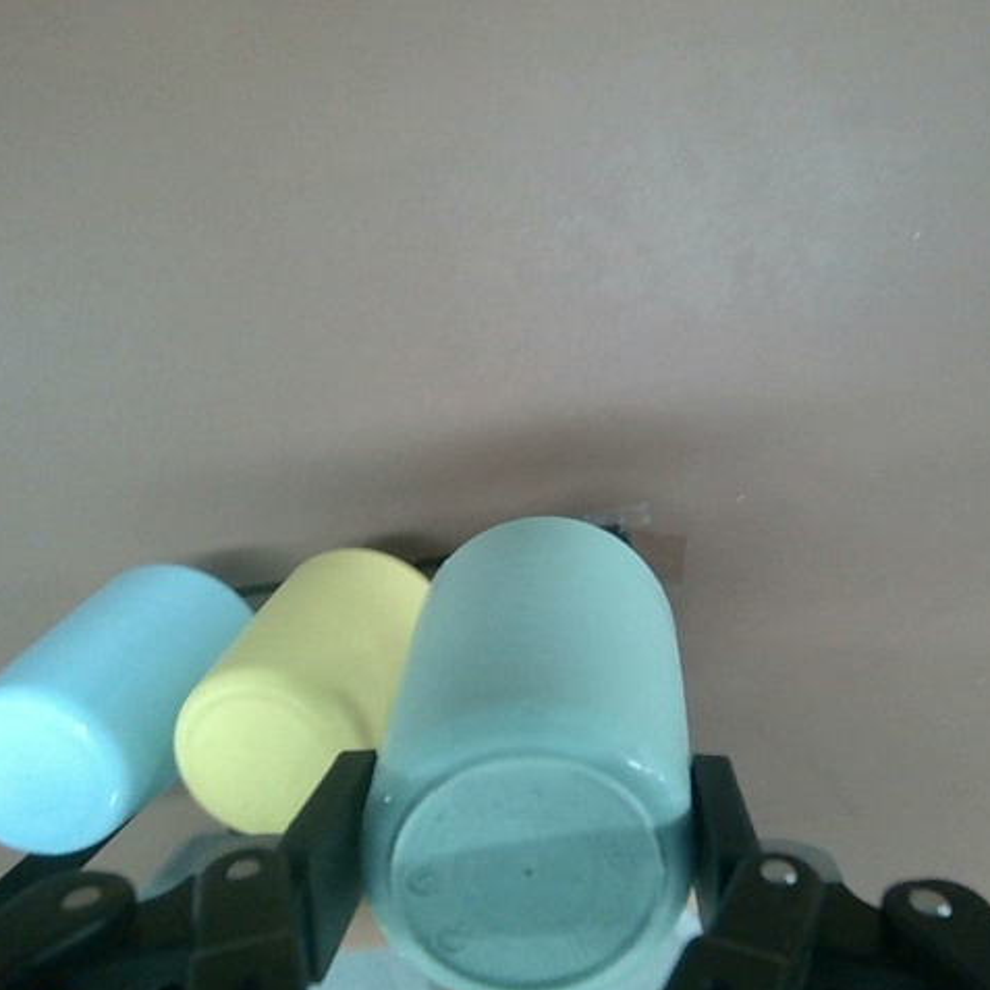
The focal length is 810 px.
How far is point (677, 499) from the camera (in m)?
0.38
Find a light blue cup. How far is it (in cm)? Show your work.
Position in the image: (79, 712)
Edge pixels: (44, 637), (168, 787)
Span in pixels = sqrt((168 - 44)**2 + (787 - 637)**2) = 195 px
Actual span ~ 6.4 cm
Distance = focal length * actual span / span in pixels = 810 * 6.4 / 195 = 26.6 cm
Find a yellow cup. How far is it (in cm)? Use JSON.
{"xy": [310, 694], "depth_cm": 23.1}
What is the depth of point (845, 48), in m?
0.34
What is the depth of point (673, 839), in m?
0.13
